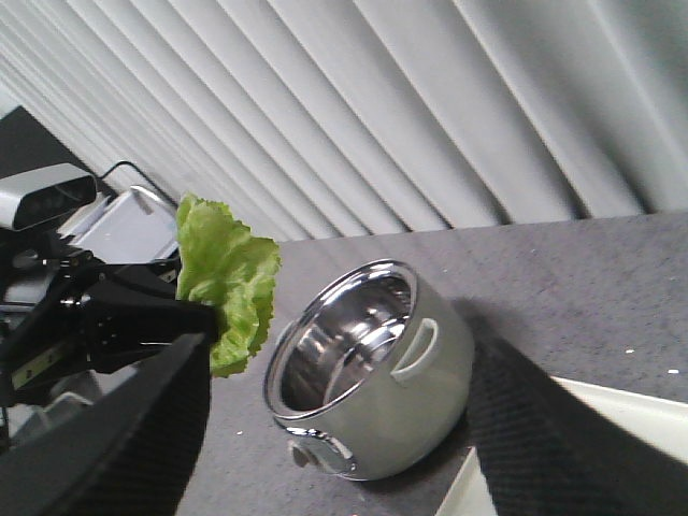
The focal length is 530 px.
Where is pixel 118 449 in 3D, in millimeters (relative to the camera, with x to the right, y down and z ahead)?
(-30, 28, 72)

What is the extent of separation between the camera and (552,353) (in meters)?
0.60

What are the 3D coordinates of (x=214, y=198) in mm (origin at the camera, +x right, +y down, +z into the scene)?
(-350, -121, 1461)

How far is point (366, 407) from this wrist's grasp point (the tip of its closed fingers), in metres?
0.43

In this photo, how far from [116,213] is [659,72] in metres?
1.59

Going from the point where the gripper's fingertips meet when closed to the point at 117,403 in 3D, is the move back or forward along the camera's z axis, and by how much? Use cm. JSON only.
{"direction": "back", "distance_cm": 3.5}

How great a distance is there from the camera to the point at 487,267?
2.641ft

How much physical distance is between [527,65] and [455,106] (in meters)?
0.12

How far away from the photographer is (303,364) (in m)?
0.69

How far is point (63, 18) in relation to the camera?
3.625 ft

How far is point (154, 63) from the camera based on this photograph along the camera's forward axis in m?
1.03

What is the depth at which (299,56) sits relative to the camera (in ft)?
2.67

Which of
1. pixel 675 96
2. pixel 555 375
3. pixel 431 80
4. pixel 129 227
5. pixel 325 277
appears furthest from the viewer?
pixel 129 227

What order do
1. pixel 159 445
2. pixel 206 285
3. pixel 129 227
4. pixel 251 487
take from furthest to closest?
pixel 129 227 → pixel 251 487 → pixel 206 285 → pixel 159 445

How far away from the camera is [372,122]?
2.694 ft

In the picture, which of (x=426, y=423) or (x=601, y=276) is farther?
(x=601, y=276)

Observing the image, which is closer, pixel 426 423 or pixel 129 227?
pixel 426 423

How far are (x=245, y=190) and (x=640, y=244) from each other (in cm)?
89.7

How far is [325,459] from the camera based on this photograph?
562 millimetres

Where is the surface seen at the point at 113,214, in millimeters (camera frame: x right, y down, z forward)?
(-733, -90, 1718)

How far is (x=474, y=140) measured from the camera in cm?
72.3

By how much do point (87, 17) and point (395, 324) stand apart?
2.781ft

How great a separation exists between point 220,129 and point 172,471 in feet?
3.50

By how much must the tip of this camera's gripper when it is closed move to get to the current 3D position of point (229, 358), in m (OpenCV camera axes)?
(-0.064, 0.037, 0.185)

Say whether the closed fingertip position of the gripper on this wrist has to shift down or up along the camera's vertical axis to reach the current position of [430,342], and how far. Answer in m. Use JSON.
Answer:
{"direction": "down", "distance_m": 0.072}

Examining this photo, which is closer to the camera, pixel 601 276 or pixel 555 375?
pixel 555 375

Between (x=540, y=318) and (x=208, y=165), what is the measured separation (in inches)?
35.66
